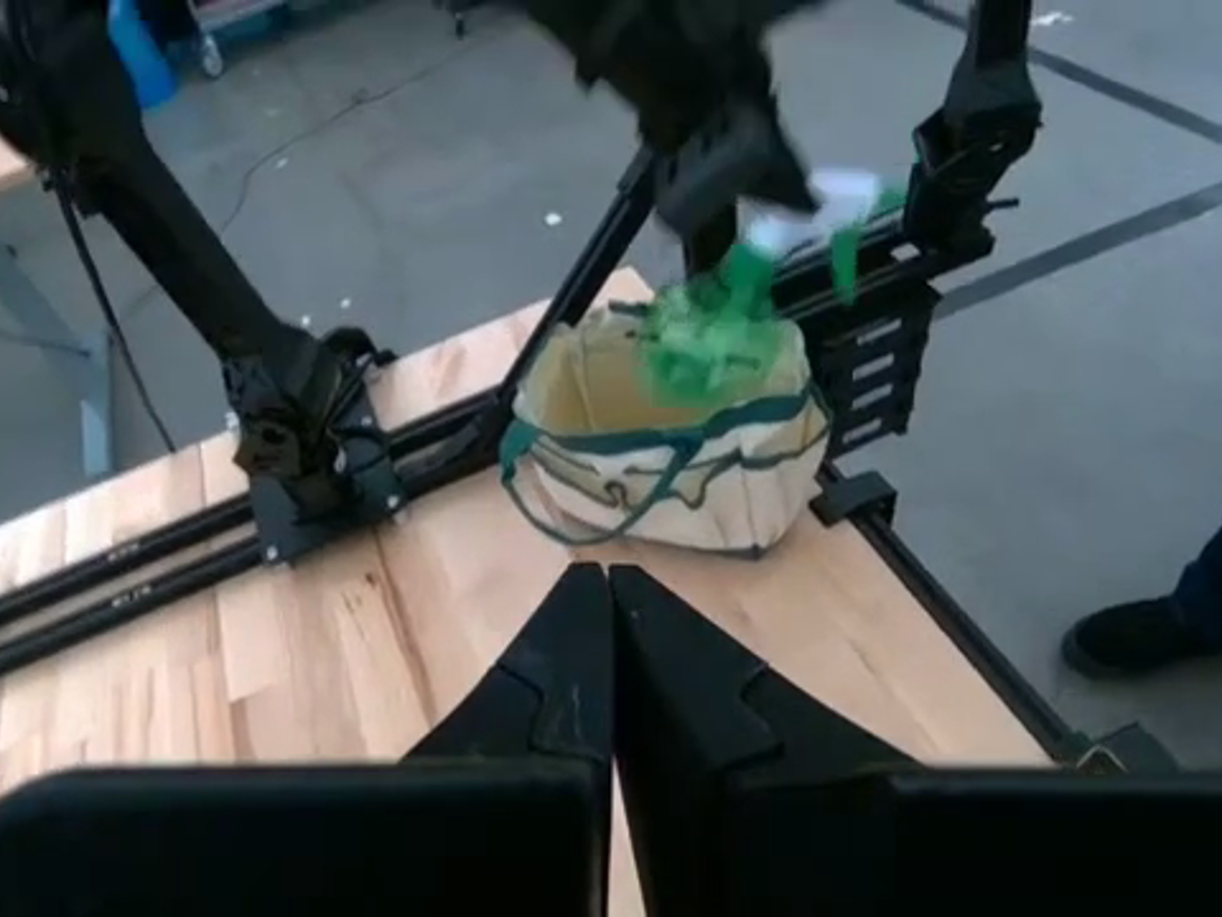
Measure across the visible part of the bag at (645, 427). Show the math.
Real size ≈ 20.6 cm
Endpoints: (514, 419), (826, 440)
Size in pixels = √((826 - 514)² + (440 - 419)²) = 313 px
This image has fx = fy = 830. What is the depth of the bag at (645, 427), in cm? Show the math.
Distance from the camera = focal length · real size / size in pixels = 830 · 20.6 / 313 = 54.6 cm
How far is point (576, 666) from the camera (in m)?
0.075
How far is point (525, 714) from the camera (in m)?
0.067
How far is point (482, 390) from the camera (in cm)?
77.4
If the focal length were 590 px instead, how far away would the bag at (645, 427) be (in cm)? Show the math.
Distance from the camera = focal length · real size / size in pixels = 590 · 20.6 / 313 = 38.8 cm
